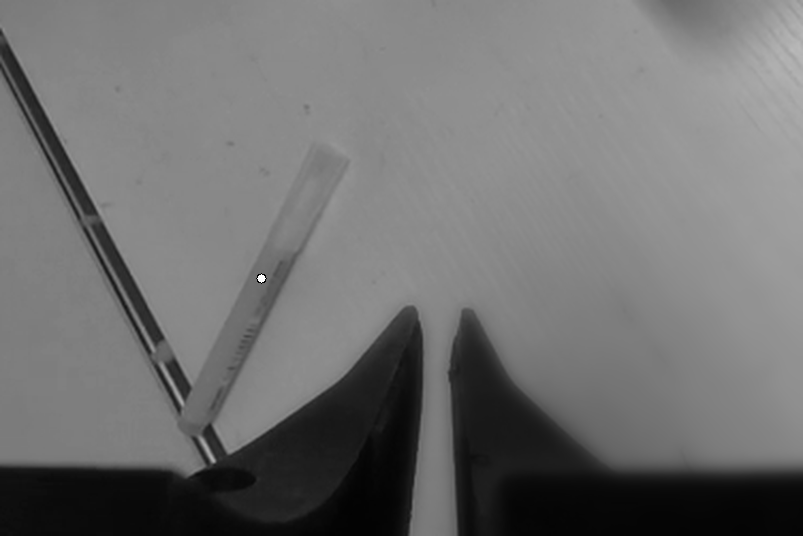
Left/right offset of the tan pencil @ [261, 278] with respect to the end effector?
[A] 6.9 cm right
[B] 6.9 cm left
B
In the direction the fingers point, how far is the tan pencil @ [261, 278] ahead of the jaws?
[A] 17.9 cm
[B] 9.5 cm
B
